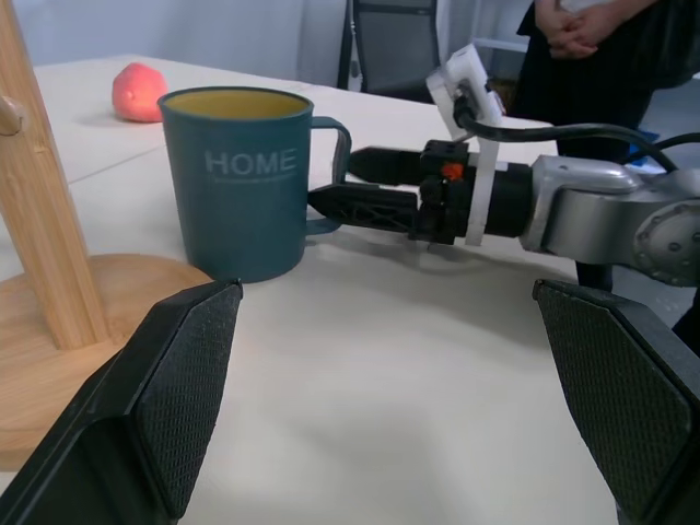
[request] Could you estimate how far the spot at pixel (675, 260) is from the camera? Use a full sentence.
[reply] The spot at pixel (675, 260) lies at roughly 8.8 in from the camera.
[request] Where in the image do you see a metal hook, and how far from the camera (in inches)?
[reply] There isn't a metal hook in this view.
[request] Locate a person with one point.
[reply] (597, 38)
